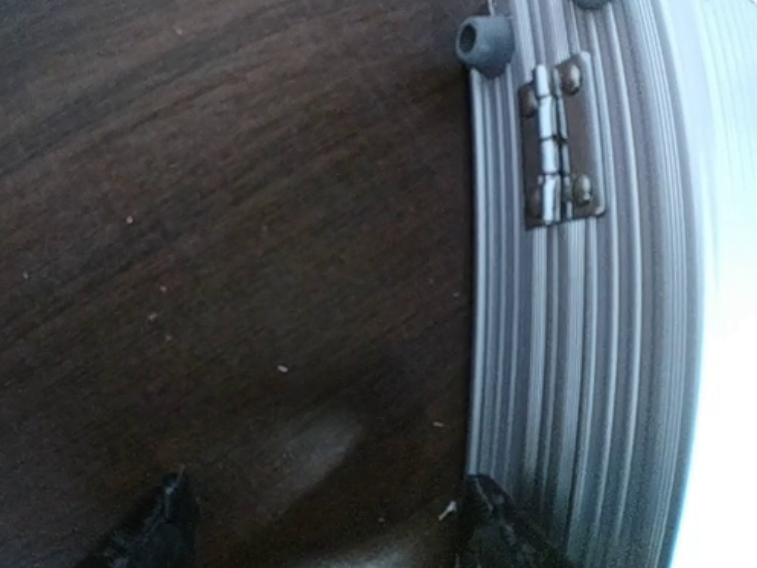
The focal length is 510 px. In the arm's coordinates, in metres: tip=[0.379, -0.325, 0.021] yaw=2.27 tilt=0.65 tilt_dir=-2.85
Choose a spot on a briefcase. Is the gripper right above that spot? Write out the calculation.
Briefcase: at (632, 63)
Where the gripper would land: (313, 487)
Offset right in the image: about 0.039 m
Offset up in the image: about 0.078 m
Image right, in the arm's axes = (cos(yaw), sin(yaw)) = (cos(2.27), sin(2.27)) = (-0.644, 0.765)
Image up, in the arm's axes = (-sin(yaw), cos(yaw)) = (-0.765, -0.644)
Move = offset right * image right + offset up * image up = 0.039 * (-0.644, 0.765) + 0.078 * (-0.765, -0.644) = (-0.085, -0.020) m
New position = tip + move = (0.379, -0.325) + (-0.085, -0.020) = (0.294, -0.345) m
Distance to move = sqrt((-0.085)^2 + (-0.020)^2) = 0.087 m
Lined up (within 0.02 m)? 0.087 >= 0.02, so no
